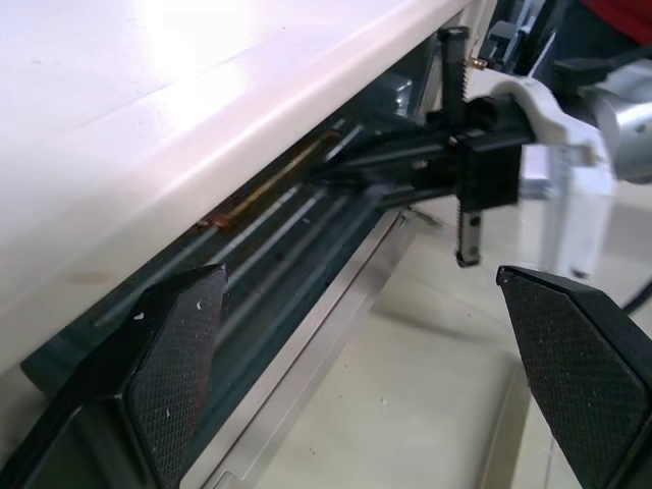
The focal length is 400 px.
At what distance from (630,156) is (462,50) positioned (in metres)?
0.093

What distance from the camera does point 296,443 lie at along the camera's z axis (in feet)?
0.687

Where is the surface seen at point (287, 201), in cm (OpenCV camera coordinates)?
(-2.1, -2.4, 22.0)

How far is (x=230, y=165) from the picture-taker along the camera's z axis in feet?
0.280

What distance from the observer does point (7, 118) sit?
75 millimetres

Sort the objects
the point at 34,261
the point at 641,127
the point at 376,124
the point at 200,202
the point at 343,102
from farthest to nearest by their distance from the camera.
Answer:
the point at 376,124
the point at 641,127
the point at 343,102
the point at 200,202
the point at 34,261

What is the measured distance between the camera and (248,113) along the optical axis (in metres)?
0.089

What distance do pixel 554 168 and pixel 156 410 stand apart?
0.481ft

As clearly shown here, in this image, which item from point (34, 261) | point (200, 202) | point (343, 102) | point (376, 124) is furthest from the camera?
point (376, 124)

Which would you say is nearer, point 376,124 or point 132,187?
point 132,187

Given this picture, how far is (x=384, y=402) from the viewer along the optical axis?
9.15 inches

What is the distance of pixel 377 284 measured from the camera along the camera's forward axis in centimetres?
27.1

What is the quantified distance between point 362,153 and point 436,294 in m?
0.142

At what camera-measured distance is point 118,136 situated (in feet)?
0.249

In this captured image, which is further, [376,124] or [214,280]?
[376,124]

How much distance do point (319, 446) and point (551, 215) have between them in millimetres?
160

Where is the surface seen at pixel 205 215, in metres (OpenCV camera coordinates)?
(-0.025, -0.006, 0.085)

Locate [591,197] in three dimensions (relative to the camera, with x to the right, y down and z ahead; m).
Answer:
(0.089, -0.016, 0.134)

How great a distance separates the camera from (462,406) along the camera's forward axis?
23.6 cm

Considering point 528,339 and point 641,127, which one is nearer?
point 528,339

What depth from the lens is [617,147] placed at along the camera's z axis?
0.599ft

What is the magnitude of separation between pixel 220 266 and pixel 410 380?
0.181 metres

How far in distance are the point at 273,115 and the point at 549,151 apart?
11.2cm
